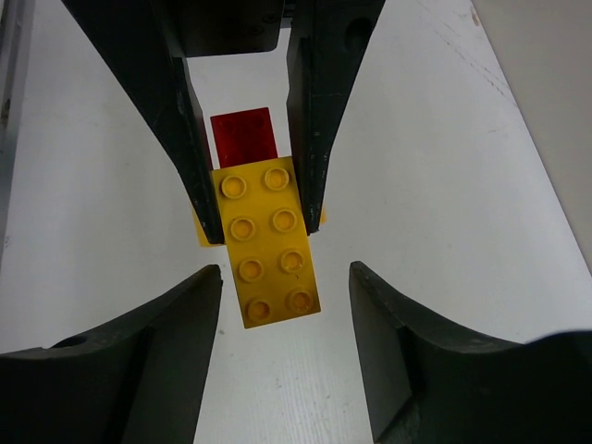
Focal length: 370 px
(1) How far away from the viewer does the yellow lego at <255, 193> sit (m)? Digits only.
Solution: 0.142
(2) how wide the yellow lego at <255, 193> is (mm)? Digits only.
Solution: 31
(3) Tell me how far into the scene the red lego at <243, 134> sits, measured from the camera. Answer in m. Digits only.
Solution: 0.190
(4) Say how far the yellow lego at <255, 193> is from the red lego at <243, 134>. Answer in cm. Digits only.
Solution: 6.0
